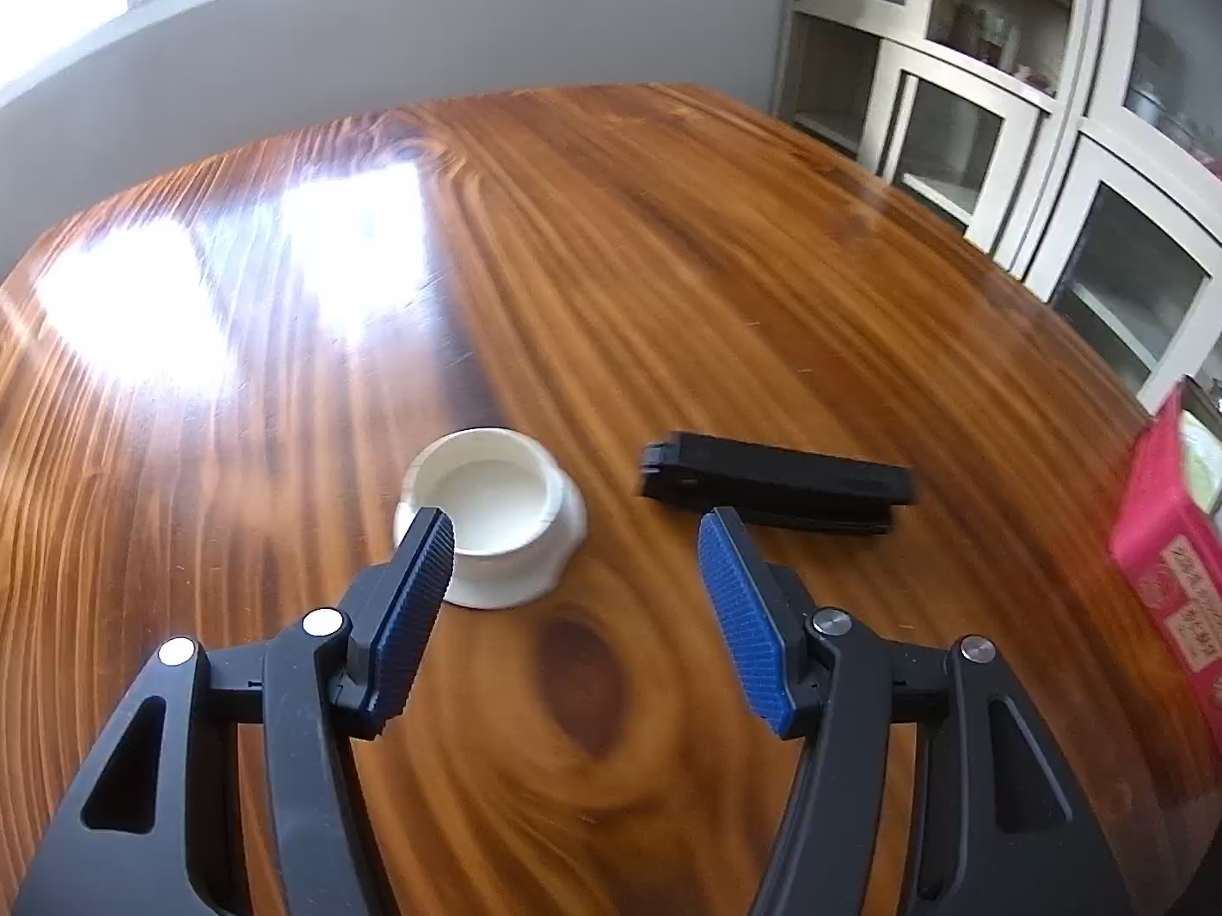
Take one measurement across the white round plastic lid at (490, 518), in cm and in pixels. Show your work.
Physical size ≈ 6.4 cm
Edges: (429, 446), (551, 590)
Size in the image = sqrt((551 - 429)^2 + (590 - 446)^2) = 189 px
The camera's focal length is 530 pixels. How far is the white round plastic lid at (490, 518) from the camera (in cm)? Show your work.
Depth = focal length * physical size / size in the image = 530 * 6.4 / 189 = 17.9 cm
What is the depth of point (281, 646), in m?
0.067
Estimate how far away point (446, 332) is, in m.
0.258
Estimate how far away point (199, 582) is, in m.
0.154
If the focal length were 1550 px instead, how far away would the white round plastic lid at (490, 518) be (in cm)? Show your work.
Depth = focal length * physical size / size in the image = 1550 * 6.4 / 189 = 52.5 cm
